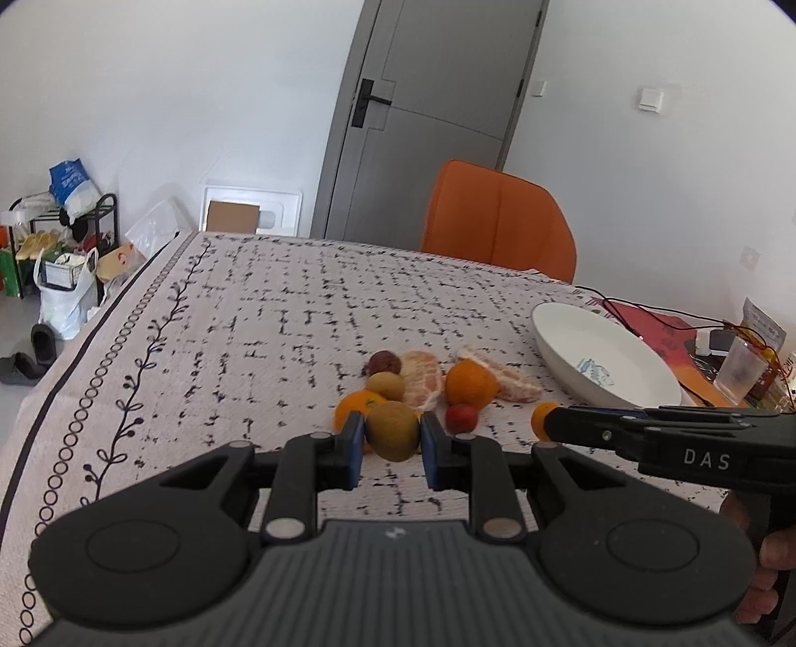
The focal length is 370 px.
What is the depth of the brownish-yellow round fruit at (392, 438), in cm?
14.2
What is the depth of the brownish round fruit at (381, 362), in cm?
29.2
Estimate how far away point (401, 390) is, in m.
0.264
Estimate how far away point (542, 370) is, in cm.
36.6
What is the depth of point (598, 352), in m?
0.420
